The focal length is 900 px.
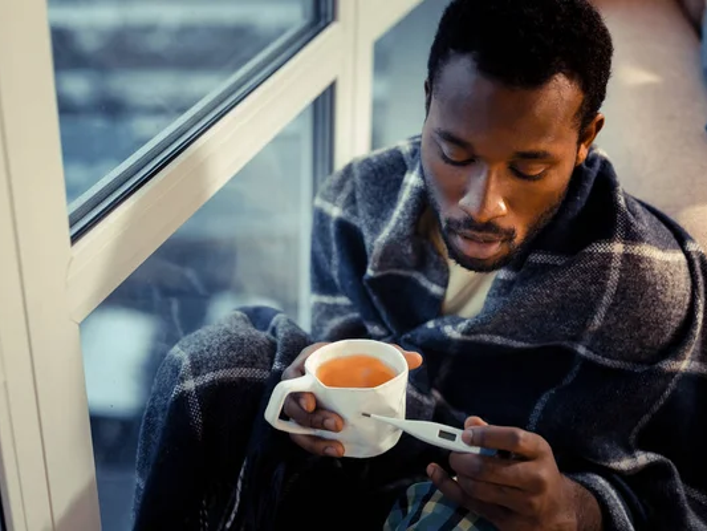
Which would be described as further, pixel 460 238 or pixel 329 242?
pixel 329 242

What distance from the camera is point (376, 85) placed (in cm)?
137

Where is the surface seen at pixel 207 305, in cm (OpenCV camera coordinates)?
(-19, 5, 118)

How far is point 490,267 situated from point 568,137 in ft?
0.48

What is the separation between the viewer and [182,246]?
3.45ft

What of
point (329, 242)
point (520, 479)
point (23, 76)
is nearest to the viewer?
point (23, 76)

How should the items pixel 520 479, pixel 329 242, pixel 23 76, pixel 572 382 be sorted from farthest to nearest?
pixel 329 242 → pixel 572 382 → pixel 520 479 → pixel 23 76

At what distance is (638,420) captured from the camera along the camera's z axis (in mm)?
883

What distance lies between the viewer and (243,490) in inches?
33.7

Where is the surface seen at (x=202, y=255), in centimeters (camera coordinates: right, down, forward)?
(-19, -1, 113)

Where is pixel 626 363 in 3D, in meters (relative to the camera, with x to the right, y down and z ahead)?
(0.27, 0.10, 0.88)

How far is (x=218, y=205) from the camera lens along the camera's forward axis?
3.64ft

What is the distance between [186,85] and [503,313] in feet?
1.51

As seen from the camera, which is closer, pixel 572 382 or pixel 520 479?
pixel 520 479

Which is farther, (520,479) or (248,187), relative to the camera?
(248,187)

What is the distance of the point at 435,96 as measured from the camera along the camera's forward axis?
2.72 feet

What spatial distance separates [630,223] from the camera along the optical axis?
34.4 inches

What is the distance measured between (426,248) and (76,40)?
0.42 meters

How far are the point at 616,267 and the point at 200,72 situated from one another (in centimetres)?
54

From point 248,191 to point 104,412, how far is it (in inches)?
14.9

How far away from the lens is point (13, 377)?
2.21 feet

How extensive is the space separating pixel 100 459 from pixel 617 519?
0.52m

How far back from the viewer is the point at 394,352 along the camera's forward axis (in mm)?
759
